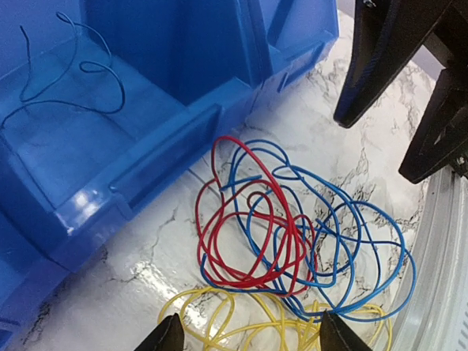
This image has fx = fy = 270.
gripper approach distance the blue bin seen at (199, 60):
12.1 centimetres
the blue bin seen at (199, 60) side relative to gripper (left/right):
Left
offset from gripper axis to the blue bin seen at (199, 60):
Left: 3.4 centimetres; up: 9.8 centimetres
